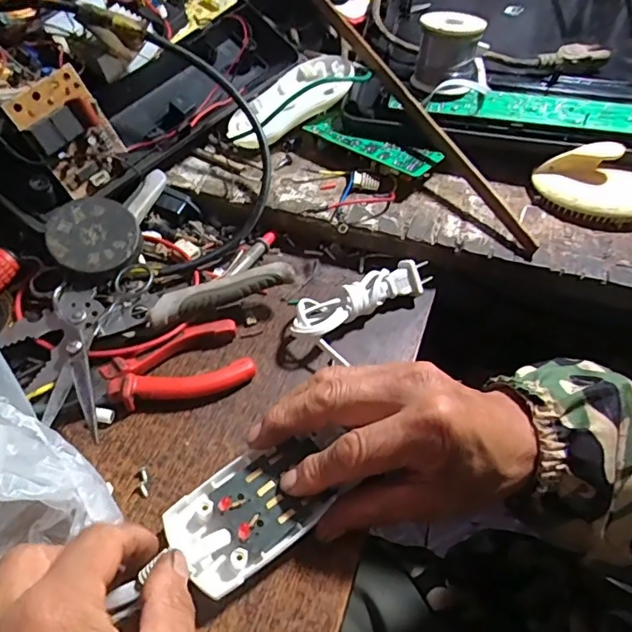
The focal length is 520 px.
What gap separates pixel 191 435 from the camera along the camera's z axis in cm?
31.1

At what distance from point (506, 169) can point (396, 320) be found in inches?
6.67

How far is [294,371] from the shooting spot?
34.4 centimetres

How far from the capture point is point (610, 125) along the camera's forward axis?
1.429 feet

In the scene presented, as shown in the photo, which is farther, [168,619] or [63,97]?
[63,97]

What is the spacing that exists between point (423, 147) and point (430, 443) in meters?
0.283

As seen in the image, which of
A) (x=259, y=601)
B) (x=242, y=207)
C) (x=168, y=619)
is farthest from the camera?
(x=242, y=207)

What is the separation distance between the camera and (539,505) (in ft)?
0.979

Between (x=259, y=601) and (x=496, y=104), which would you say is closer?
(x=259, y=601)

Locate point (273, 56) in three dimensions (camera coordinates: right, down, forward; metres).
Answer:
(-0.040, -0.243, 0.495)

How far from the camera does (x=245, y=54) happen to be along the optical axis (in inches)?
19.08

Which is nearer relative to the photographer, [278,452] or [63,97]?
[278,452]

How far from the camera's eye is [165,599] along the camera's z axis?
21.2 cm

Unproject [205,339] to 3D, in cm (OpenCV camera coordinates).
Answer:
(-7.5, 1.6, 34.8)

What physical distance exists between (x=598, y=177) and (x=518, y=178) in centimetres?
6.0

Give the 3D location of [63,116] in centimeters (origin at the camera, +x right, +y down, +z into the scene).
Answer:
(-17.5, -13.7, 36.2)

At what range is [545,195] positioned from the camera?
418mm

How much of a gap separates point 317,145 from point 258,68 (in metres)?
0.111

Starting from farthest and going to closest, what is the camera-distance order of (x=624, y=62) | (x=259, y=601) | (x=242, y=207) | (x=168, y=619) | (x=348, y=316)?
(x=624, y=62)
(x=242, y=207)
(x=348, y=316)
(x=259, y=601)
(x=168, y=619)

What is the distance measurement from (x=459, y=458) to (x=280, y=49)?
414mm

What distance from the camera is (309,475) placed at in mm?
261

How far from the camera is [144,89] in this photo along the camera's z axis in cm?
43.0

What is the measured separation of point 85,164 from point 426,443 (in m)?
0.321
